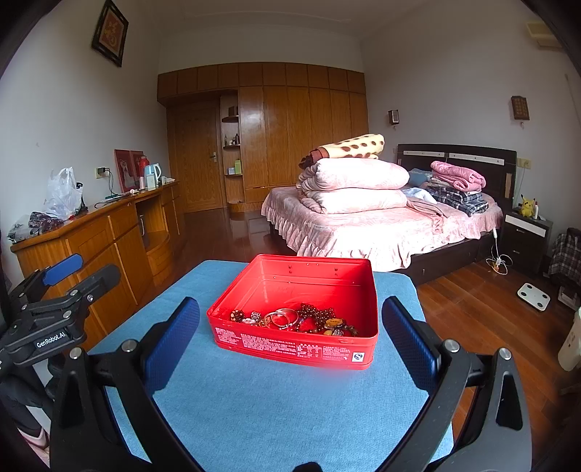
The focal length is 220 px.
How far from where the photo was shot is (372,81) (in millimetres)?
3085

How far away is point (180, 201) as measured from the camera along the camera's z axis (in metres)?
2.484

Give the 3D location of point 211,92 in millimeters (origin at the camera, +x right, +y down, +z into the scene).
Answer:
(-1283, -2347, 2866)

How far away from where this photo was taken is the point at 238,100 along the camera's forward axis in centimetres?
296.9

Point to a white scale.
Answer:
[534, 296]

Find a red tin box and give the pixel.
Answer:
[296, 344]

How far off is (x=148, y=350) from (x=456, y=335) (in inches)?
50.43

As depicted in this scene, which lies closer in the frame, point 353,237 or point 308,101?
point 353,237

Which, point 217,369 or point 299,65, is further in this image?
point 299,65

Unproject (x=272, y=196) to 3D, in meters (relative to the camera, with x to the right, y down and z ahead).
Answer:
(-0.184, -0.430, 2.256)

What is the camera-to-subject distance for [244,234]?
102.85 inches

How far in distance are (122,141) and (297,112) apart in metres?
2.665

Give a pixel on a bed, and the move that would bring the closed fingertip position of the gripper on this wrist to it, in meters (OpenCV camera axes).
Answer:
[381,225], offset (0.472, -0.103, 0.967)

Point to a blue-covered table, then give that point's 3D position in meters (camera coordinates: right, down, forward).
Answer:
(254, 410), at (-0.046, 0.214, 0.214)

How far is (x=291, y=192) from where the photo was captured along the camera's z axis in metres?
2.015

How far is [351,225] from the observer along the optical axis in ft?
3.534

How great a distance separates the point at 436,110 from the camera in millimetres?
2069

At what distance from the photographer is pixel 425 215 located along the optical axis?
1223 mm

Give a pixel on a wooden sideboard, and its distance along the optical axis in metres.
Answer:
(108,232), 0.869 metres

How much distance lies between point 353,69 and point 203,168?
10.992ft

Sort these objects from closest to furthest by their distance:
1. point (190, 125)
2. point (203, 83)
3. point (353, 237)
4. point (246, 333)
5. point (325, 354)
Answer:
point (325, 354)
point (246, 333)
point (353, 237)
point (203, 83)
point (190, 125)

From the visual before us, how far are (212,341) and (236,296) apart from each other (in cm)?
9.6
